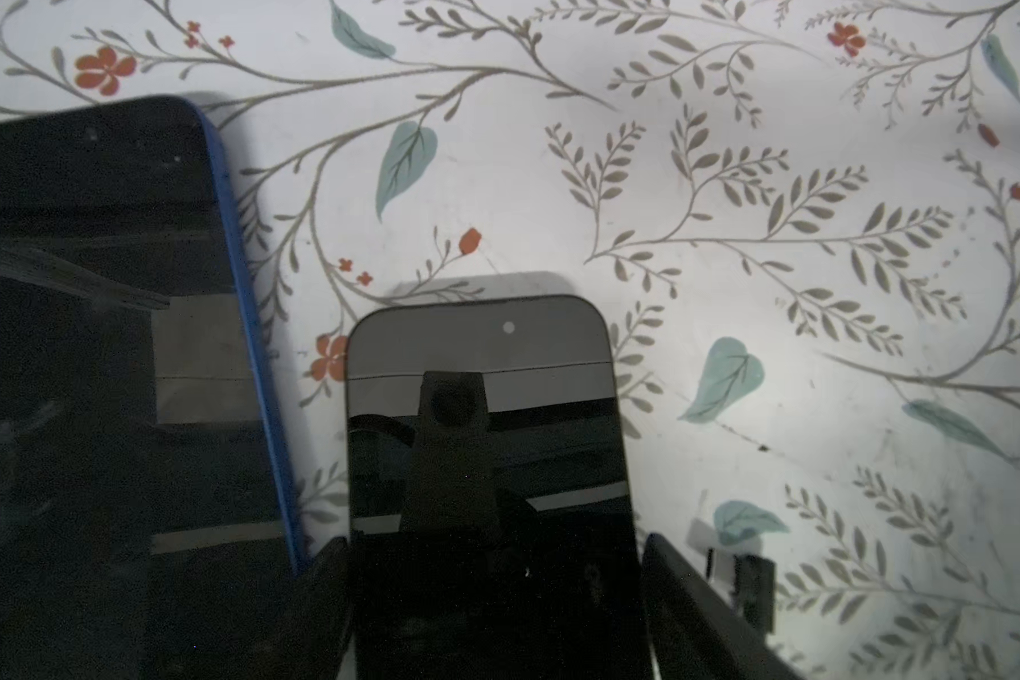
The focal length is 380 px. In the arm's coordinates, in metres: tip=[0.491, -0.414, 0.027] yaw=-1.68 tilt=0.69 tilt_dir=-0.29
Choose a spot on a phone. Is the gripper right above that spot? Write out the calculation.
Phone: at (495, 567)
Going straight down, the gripper lands at: (492, 555)
Error right in the picture ≈ 0.000 m
Error up in the picture ≈ -0.002 m
Picture right, in the arm's axes = (cos(yaw), sin(yaw)) = (cos(-1.68), sin(-1.68)) = (-0.109, -0.994)
Picture up, in the arm's axes = (-sin(yaw), cos(yaw)) = (0.994, -0.109)
Move = error right * picture right + error up * picture up = 0.000 * (-0.109, -0.994) + (-0.002) * (0.994, -0.109) = (-0.002, 0.000) m
New position = tip + move = (0.491, -0.414) + (-0.002, 0.000) = (0.489, -0.414) m
Length of the move = sqrt((-0.002)^2 + 0.000^2) = 0.002 m
Lined up (within 0.02 m)? 0.002 < 0.02, so yes
